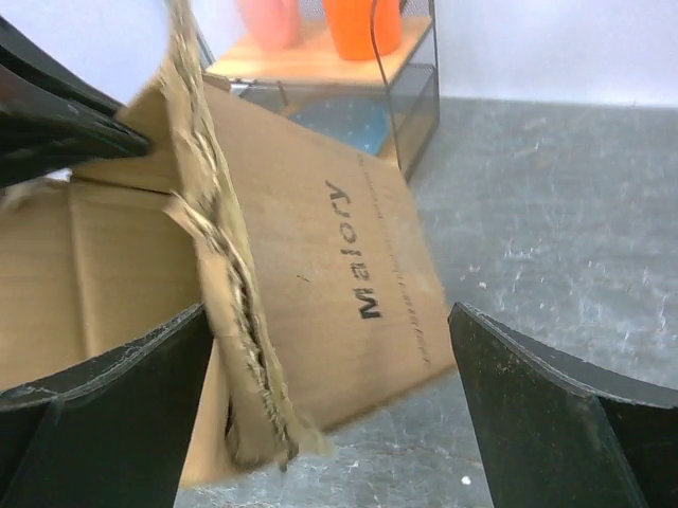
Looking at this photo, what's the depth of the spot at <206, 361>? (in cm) 14.0
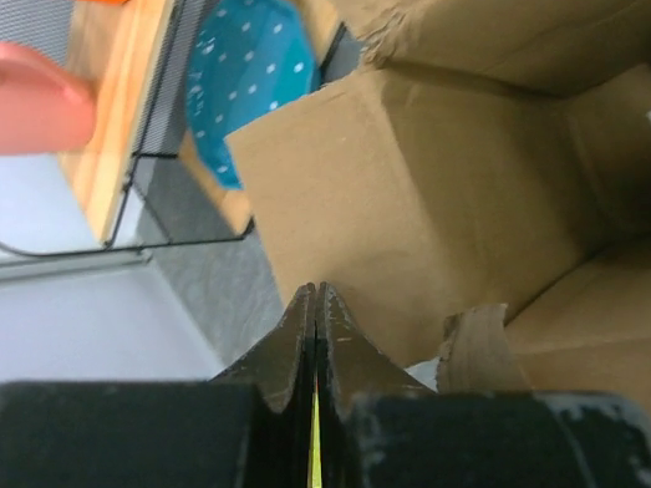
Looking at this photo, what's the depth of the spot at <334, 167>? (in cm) 15.5
